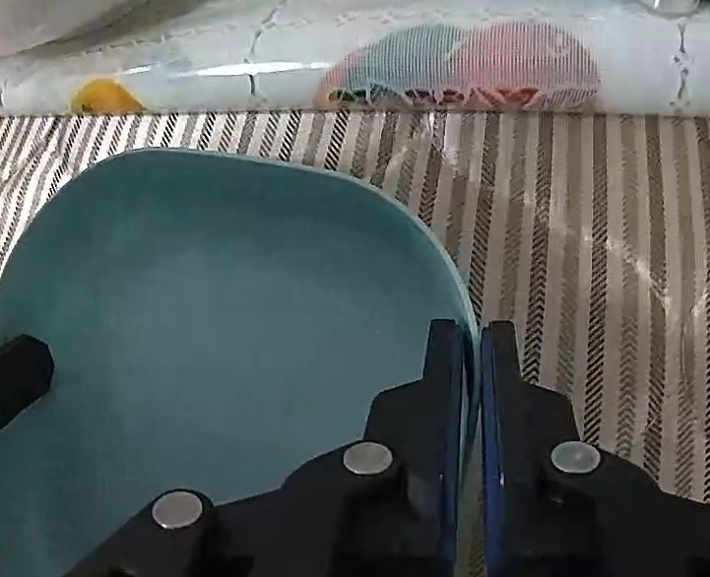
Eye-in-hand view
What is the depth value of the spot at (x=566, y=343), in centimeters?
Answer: Approx. 14.5 cm
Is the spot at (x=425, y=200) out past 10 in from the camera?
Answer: Nope
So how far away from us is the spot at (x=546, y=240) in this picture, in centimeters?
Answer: Approx. 15.5 cm
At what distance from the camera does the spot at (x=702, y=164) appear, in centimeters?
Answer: Approx. 14.8 cm
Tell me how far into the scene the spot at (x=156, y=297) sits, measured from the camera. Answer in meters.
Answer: Approx. 0.175 m
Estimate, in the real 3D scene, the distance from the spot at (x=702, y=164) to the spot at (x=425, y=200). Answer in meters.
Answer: Approx. 0.081 m
